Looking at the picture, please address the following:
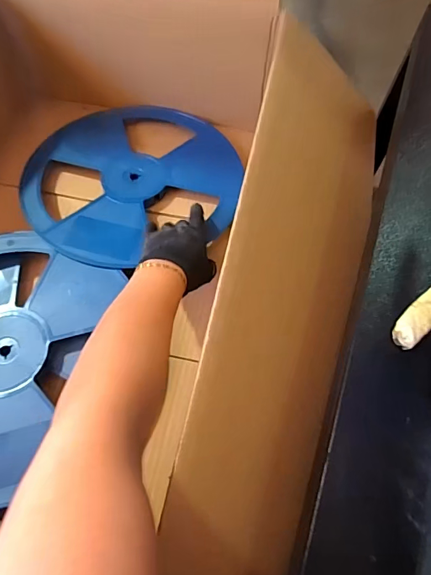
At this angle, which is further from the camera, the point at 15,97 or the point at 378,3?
the point at 378,3

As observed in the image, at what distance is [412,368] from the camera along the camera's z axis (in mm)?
301

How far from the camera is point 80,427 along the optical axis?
0.813 ft

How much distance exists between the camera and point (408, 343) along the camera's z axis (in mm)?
298

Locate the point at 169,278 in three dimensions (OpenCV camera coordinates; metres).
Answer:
(-0.046, -0.009, 0.408)

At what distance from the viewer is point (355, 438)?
289mm

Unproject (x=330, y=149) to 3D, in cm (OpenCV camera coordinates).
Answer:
(14.4, -17.2, 51.1)

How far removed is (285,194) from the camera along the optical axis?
0.437 metres

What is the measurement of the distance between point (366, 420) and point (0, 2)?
717 millimetres

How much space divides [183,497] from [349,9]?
6.356 feet

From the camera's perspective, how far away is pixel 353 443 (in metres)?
0.287

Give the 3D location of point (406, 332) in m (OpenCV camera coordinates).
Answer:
(0.140, 0.033, 0.301)

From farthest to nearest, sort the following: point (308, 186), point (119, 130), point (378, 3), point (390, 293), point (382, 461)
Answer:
point (378, 3)
point (119, 130)
point (308, 186)
point (390, 293)
point (382, 461)

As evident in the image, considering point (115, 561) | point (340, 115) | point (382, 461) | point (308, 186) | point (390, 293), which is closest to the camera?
point (115, 561)

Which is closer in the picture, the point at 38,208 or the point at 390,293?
the point at 390,293

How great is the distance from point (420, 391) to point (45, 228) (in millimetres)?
492

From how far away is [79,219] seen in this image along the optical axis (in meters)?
0.570

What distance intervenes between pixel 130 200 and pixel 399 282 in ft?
1.310

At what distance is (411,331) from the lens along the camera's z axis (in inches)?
11.87

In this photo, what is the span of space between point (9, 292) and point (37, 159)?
217mm

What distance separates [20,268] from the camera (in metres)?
0.553

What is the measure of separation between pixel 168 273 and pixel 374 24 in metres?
1.633
